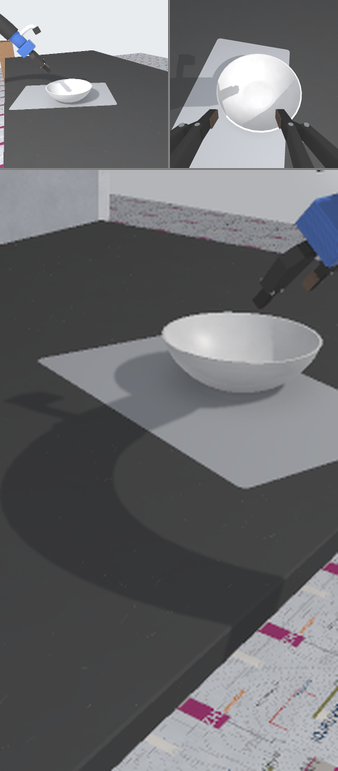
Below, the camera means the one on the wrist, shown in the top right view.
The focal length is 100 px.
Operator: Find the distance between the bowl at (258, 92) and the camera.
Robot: 0.281 m
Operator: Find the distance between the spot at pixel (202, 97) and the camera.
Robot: 0.273 m
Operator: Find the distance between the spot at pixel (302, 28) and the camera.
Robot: 0.415 m
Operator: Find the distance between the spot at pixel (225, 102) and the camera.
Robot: 0.230 m
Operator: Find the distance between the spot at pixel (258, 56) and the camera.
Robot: 0.276 m
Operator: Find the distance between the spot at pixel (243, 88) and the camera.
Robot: 0.284 m
